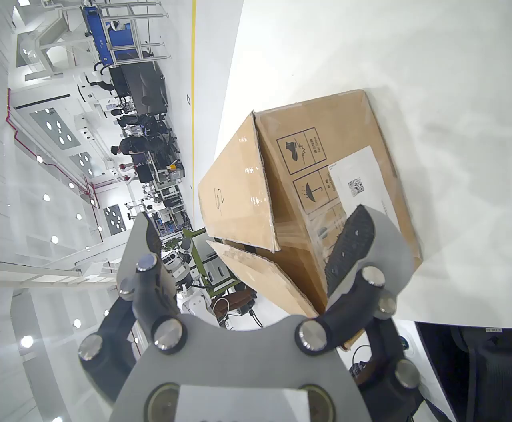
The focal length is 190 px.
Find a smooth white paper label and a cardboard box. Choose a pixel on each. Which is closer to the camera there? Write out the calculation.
Smooth white paper label: pixel (356, 176), depth ≈ 18.6 cm
Cardboard box: pixel (281, 189), depth ≈ 15.8 cm
Compare the depths: 15.8 < 18.6
Closer: cardboard box
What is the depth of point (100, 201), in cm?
577.6
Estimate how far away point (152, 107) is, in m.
3.75
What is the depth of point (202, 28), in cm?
175.7
